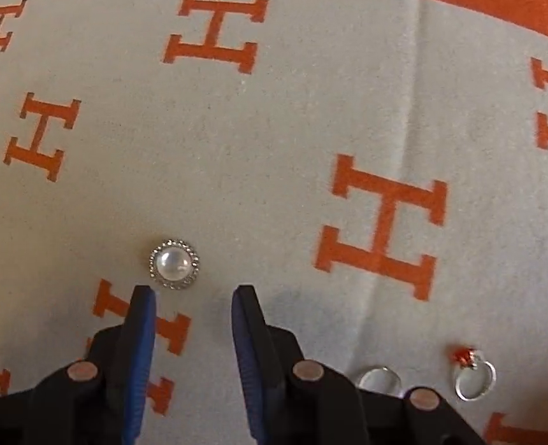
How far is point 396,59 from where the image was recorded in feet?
0.490

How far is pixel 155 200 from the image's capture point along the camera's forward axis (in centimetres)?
15.7

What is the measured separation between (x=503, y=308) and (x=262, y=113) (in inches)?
4.91

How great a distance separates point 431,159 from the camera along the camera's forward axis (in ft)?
0.465

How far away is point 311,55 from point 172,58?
65 millimetres

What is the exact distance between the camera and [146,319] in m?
0.099

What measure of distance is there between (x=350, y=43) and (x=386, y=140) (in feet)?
0.151

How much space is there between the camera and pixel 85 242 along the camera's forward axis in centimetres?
16.0

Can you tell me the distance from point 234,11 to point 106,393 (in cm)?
16.7

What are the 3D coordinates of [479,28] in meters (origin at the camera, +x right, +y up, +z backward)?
(0.099, 0.084, -0.145)

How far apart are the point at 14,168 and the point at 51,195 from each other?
35 millimetres

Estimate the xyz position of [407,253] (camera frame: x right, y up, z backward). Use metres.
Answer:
(0.050, -0.012, -0.139)

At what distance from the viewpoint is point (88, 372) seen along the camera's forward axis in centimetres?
7.4

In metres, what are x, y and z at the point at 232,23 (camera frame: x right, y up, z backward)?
(-0.016, 0.092, -0.164)

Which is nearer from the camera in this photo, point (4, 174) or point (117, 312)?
point (117, 312)

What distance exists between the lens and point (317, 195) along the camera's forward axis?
5.79 inches

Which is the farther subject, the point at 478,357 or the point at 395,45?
the point at 395,45

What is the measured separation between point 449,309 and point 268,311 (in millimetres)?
69

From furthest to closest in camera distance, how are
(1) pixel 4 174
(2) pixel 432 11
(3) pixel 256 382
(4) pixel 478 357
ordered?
(1) pixel 4 174 > (2) pixel 432 11 > (4) pixel 478 357 > (3) pixel 256 382

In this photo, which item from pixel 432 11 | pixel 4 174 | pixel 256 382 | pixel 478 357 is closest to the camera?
pixel 256 382

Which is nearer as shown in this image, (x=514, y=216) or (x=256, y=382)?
(x=256, y=382)

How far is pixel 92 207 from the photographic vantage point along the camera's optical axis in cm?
16.2

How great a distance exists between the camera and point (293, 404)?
80 millimetres
